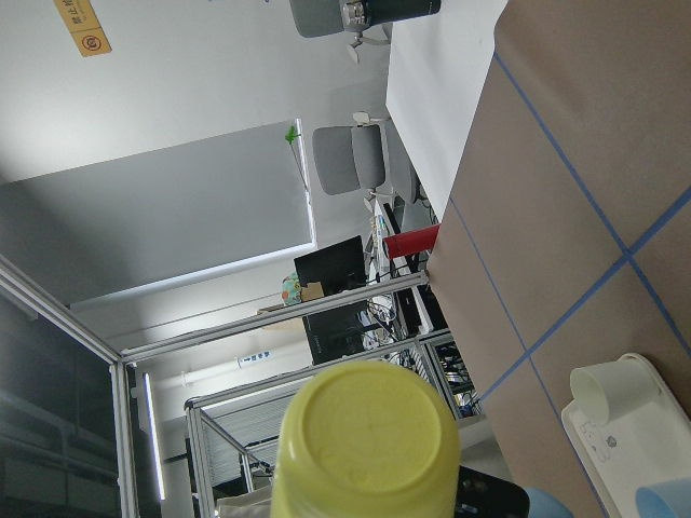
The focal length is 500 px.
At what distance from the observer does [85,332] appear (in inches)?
46.48

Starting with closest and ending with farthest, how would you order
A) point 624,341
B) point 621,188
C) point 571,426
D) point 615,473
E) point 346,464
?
1. point 346,464
2. point 621,188
3. point 624,341
4. point 615,473
5. point 571,426

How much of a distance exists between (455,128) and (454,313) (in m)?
0.488

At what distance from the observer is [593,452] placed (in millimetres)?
827

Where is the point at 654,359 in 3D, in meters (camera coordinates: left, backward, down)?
(-0.390, -0.630, 0.130)

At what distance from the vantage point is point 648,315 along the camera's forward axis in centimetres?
62.2

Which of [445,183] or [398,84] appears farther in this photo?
[398,84]

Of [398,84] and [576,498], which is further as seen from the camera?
[398,84]

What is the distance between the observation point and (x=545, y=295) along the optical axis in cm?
85.4

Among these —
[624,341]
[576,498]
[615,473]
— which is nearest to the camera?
[624,341]

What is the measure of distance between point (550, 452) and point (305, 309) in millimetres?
724

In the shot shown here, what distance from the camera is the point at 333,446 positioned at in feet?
0.545

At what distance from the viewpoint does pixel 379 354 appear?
2.022 m

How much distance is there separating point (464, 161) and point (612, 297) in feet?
1.479

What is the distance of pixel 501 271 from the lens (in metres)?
1.001

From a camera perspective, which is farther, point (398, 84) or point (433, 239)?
point (398, 84)

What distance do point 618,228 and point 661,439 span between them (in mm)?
285

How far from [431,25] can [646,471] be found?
1.077m

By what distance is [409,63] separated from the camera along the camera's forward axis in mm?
1485

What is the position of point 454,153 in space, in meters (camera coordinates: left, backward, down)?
(-0.287, -1.335, -0.277)

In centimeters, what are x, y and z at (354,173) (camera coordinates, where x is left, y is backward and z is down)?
(-5.1, -321.4, -54.2)

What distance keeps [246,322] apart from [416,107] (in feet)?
2.695

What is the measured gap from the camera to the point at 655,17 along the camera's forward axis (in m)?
0.500
